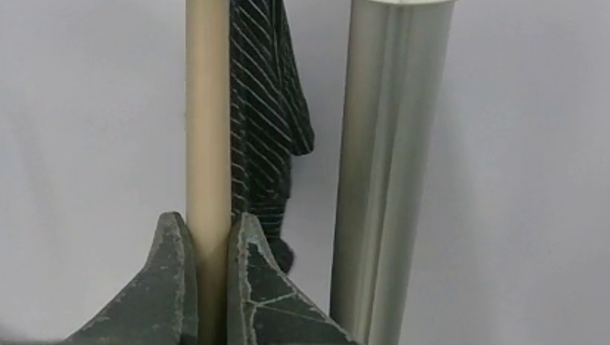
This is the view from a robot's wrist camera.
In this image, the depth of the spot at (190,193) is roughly 123 millimeters.
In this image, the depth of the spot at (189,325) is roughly 85 millimeters.
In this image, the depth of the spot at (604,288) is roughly 378 millimeters.
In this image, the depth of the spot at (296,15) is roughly 357 millimeters.
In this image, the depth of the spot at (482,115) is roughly 351 millimeters.
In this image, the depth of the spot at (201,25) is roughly 117 millimeters.
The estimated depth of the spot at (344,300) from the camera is 164 millimeters.
